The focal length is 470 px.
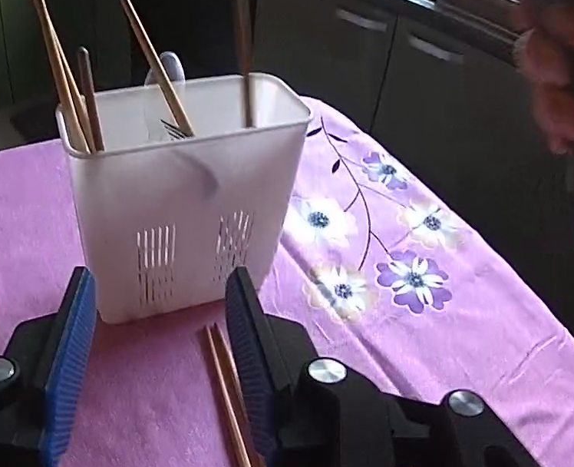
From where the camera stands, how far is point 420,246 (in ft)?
1.484

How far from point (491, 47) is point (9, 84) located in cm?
170.9

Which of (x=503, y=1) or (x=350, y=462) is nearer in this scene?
(x=350, y=462)

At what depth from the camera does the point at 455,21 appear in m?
0.817

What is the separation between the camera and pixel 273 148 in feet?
0.896

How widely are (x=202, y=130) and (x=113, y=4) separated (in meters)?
1.580

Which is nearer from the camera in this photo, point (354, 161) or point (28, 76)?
point (354, 161)

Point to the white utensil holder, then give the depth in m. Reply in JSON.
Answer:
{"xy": [187, 193], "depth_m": 0.265}

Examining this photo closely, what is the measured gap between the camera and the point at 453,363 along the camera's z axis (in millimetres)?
359

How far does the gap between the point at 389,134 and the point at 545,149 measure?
1.227 ft

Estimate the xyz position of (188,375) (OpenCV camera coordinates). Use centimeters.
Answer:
(-6.4, 10.0, 31.3)

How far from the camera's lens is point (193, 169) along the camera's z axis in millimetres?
254

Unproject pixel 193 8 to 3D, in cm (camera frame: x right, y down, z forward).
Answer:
(-25.8, -67.2, 128.4)

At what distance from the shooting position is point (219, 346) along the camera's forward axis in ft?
1.095

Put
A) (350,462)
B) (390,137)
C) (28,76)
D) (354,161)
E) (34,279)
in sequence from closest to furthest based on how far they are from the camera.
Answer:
1. (350,462)
2. (34,279)
3. (354,161)
4. (390,137)
5. (28,76)

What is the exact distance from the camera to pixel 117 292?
302 millimetres

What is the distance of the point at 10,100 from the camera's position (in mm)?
1620

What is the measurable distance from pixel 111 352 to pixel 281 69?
40.06 inches
